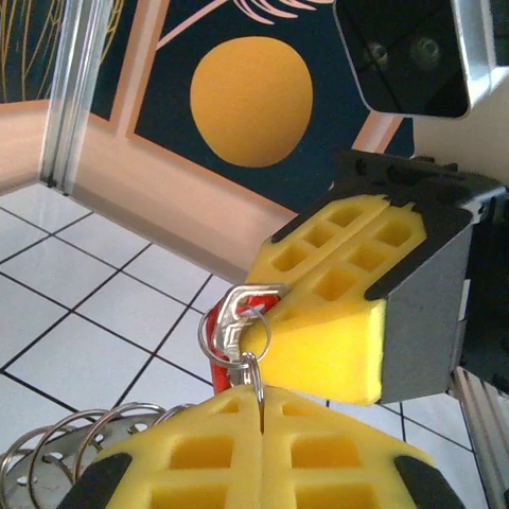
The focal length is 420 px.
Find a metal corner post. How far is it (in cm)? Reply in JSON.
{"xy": [70, 97], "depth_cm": 62.2}
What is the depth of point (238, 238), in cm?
67.5
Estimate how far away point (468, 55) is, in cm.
10.8
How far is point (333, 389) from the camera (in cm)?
11.3
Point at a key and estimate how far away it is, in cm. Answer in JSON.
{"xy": [233, 318], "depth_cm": 11.0}
